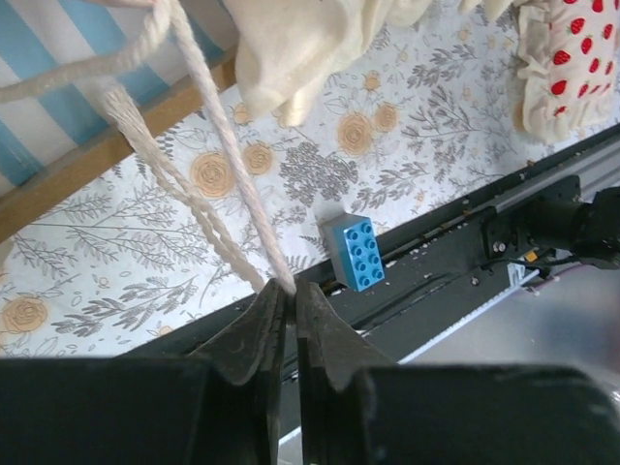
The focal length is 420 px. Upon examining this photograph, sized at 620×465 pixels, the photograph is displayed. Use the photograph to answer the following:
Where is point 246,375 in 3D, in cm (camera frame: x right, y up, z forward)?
(-1.0, -2.2, 6.4)

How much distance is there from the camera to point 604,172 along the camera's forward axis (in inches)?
25.31

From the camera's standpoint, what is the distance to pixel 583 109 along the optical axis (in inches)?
20.80

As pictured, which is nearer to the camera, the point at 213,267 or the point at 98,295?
the point at 98,295

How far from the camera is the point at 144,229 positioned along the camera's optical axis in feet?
1.073

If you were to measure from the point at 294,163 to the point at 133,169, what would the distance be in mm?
140

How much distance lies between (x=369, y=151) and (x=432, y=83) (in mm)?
109

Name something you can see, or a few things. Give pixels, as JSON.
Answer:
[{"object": "cream cord", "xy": [208, 107]}]

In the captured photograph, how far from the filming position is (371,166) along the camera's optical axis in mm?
427

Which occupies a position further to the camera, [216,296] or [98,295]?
[216,296]

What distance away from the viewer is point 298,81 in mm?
212

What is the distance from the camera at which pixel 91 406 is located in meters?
0.030

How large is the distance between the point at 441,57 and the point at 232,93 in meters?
0.241

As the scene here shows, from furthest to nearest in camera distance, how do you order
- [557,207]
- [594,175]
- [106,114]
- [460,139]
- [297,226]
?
1. [594,175]
2. [557,207]
3. [460,139]
4. [297,226]
5. [106,114]

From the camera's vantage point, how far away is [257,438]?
7.2 cm

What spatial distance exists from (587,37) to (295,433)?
0.539 meters

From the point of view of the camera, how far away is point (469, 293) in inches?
20.77

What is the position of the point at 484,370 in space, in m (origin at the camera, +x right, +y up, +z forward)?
(0.014, -0.011, 0.033)
